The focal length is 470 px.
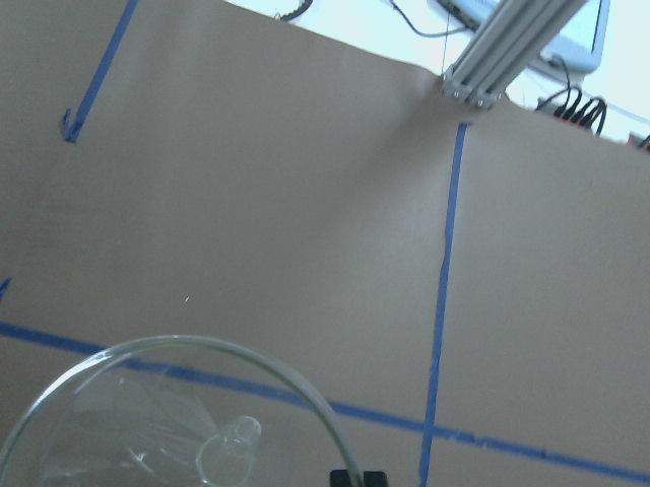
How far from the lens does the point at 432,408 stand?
0.45 metres

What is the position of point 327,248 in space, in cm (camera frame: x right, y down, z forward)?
(0.2, 0.2, 47.7)

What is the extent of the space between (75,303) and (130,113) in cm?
19.5

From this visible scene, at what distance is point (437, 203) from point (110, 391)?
1.216ft

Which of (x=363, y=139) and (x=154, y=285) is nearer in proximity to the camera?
(x=154, y=285)

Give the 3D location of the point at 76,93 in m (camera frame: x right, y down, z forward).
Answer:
(-0.244, -0.150, 0.463)

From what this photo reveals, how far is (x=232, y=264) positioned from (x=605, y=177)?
0.48 metres

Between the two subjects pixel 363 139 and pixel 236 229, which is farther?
pixel 363 139

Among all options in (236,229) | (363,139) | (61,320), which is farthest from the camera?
(363,139)

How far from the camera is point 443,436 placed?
447mm

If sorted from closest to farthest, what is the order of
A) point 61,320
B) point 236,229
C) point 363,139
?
point 61,320 → point 236,229 → point 363,139

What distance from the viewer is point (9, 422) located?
366mm

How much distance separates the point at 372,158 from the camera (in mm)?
523

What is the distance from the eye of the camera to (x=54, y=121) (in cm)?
44.9

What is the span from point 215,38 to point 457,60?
0.27 m

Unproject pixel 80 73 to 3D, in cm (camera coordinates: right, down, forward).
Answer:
(-24.4, -17.3, 47.0)

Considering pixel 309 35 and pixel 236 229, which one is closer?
pixel 236 229

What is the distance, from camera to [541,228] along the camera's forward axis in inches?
21.65

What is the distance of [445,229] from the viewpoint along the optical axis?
0.52m

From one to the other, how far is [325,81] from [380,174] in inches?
4.95

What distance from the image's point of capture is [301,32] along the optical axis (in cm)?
55.2

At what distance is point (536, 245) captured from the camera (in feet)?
1.78

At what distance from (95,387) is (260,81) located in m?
0.34
